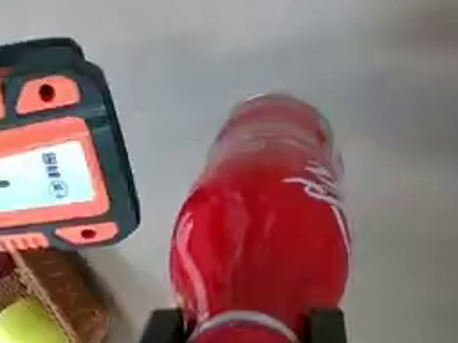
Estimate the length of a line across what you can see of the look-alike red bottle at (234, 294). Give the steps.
Actual size: about 3.9 cm
Opposite edges: (176, 293), (340, 298)
Size in pixels = sqrt((340 - 176)^2 + (298 - 293)^2) = 164 px
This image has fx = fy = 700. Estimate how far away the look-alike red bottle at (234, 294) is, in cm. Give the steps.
Depth = focal length * actual size / size in pixels = 700 * 3.9 / 164 = 16.6 cm
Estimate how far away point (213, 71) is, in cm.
59.2
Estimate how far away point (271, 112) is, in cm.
24.1
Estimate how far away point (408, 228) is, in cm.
49.1
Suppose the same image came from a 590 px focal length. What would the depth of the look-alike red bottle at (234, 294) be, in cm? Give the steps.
Depth = focal length * actual size / size in pixels = 590 * 3.9 / 164 = 14.0 cm
